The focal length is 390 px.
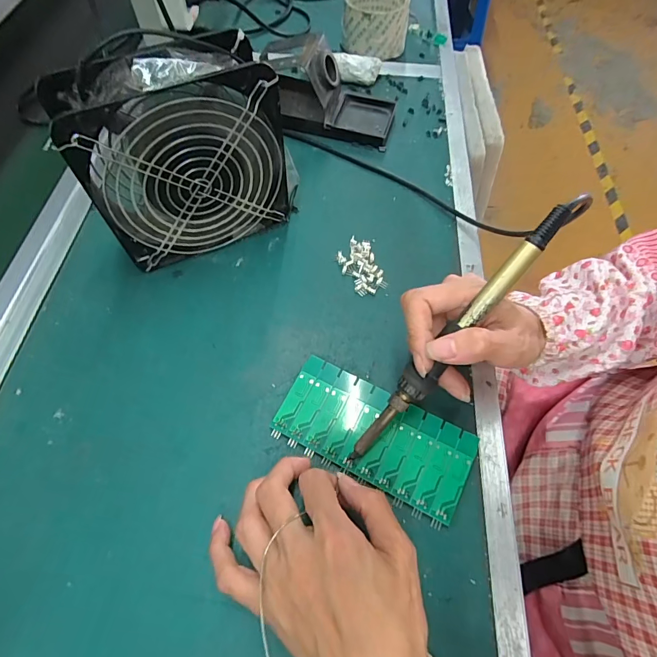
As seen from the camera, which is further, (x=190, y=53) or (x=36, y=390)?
(x=36, y=390)

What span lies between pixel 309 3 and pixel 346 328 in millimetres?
564

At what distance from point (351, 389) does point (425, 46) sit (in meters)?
0.523

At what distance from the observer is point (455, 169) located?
433 mm

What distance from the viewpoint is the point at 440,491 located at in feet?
0.881

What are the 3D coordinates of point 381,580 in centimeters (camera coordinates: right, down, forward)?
(2.7, 12.9, 20.1)

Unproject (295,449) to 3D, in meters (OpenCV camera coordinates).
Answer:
(-0.024, 0.088, 0.287)

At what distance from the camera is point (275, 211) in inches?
14.60

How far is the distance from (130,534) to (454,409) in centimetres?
23.9

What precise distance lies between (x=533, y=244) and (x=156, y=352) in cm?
28.6

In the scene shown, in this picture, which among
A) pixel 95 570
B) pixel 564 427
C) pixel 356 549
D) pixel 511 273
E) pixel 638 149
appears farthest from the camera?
pixel 638 149

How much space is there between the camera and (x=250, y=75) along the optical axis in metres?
0.265

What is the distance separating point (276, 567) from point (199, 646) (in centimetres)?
8.1

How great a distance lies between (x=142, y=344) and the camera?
0.329 m

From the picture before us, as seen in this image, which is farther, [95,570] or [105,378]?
[105,378]

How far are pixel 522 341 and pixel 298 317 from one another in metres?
0.178

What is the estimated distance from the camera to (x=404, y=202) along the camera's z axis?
16.13 inches

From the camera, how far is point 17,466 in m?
0.279

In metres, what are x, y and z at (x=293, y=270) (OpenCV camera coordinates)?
(-0.032, -0.054, 0.369)

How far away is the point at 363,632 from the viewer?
18.9cm

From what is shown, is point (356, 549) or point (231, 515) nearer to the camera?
point (356, 549)

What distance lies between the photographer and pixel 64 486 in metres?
0.274

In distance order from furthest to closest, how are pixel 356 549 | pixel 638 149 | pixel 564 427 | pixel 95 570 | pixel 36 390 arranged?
1. pixel 638 149
2. pixel 564 427
3. pixel 36 390
4. pixel 95 570
5. pixel 356 549
